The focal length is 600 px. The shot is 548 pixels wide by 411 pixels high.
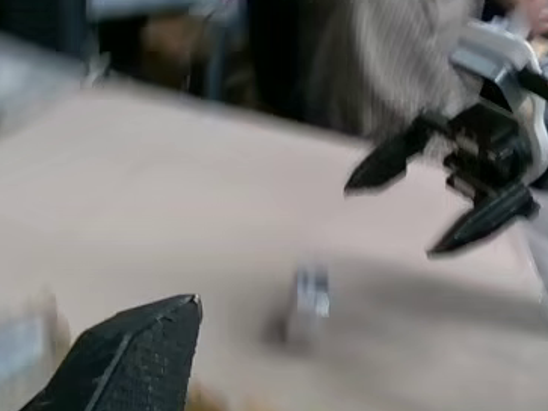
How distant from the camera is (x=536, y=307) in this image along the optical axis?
0.47m

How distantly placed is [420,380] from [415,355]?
0.02m

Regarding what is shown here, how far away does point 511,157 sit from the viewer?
351mm

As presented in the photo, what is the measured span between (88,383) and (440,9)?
3.825ft

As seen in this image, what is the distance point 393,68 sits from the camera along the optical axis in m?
1.08

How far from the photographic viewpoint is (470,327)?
42.5 cm

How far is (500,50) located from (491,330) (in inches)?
7.91

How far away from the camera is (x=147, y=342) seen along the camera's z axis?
8.0cm

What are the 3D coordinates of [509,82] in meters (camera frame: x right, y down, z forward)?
(0.140, -0.073, 0.352)

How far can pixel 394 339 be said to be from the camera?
1.308ft

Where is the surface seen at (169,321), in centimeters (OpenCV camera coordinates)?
(-1.5, 1.7, 8.9)

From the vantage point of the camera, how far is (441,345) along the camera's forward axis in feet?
1.31

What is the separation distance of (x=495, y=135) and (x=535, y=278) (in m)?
0.22

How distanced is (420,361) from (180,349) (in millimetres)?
318

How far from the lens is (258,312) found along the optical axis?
1.319 ft

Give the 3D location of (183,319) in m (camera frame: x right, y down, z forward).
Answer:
(-0.014, 0.018, 0.096)

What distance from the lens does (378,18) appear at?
104.3cm
